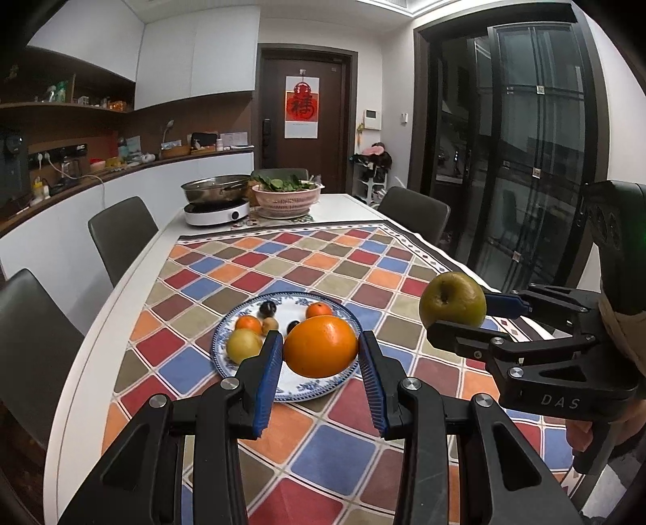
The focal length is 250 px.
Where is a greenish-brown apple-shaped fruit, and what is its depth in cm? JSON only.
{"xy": [454, 298], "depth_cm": 14.2}
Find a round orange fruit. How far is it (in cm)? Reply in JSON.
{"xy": [321, 345], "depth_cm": 10.4}
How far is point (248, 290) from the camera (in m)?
0.468
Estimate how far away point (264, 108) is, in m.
1.952
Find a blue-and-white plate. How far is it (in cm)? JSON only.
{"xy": [294, 387], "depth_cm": 27.4}
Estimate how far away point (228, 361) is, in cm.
30.1
